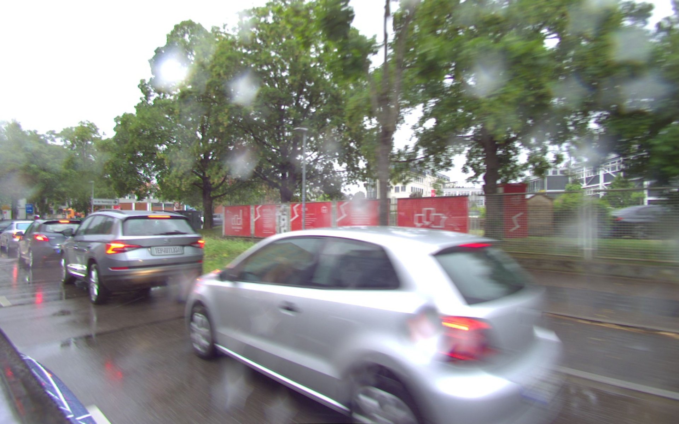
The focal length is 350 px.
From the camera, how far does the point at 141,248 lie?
593 centimetres

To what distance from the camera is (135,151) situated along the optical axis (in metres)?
18.7

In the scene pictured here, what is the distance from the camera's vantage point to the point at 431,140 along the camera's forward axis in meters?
13.8

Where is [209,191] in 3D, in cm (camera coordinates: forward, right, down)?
(2511, -891, -136)

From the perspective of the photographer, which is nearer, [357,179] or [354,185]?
[354,185]

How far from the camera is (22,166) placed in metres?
30.5

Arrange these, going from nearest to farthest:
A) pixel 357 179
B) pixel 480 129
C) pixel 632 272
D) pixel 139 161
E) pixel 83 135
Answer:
pixel 632 272
pixel 480 129
pixel 139 161
pixel 357 179
pixel 83 135

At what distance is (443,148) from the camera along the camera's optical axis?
11.8 m

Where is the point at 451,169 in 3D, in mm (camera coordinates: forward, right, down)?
(15914, 5302, -1806)

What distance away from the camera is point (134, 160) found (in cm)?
1914

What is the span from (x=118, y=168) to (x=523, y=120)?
64.5 feet

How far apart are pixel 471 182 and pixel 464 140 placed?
4435mm

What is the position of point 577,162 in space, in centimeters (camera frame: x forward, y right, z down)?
(1434, 988, -193)

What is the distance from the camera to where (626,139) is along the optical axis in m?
7.77

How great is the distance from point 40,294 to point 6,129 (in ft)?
198

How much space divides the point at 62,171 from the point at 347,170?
99.4 ft

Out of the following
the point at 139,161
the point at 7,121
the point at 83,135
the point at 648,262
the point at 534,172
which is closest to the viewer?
the point at 648,262

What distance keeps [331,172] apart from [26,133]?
6082 centimetres

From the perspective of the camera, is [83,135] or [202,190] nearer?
[202,190]

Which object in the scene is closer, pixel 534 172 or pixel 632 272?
pixel 632 272

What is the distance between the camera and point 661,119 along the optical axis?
25.0 feet

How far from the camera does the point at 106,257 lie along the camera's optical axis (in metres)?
5.72

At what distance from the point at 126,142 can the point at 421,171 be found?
16.0 metres
